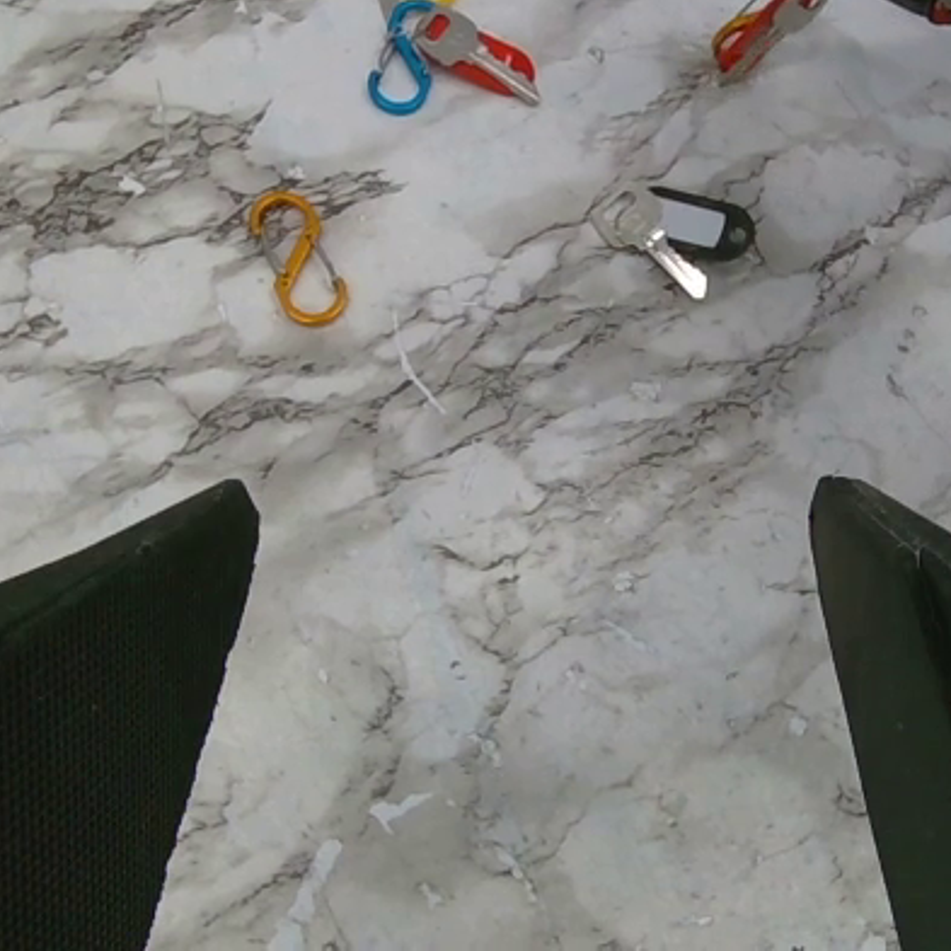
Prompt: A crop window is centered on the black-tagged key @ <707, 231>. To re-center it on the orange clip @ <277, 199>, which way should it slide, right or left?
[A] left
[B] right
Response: [A]

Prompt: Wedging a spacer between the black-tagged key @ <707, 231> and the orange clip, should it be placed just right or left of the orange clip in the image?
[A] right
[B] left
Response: [A]

